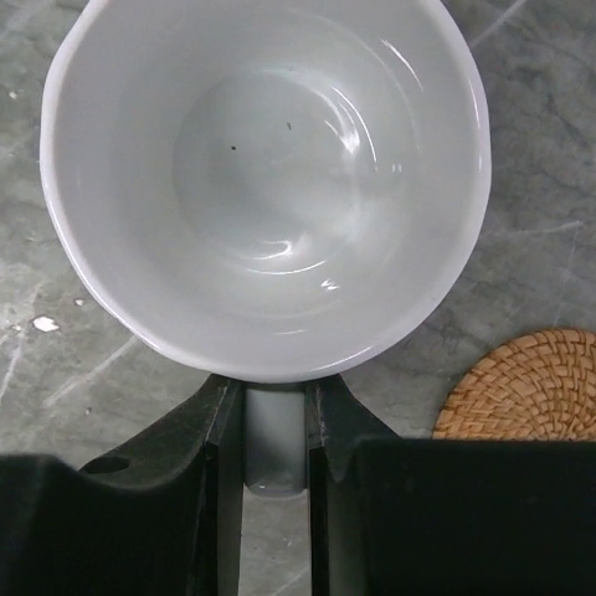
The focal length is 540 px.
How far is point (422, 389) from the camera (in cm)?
22.6
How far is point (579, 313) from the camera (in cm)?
22.8
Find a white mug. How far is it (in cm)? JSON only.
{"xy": [265, 127], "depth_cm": 14.5}
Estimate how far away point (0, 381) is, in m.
0.204
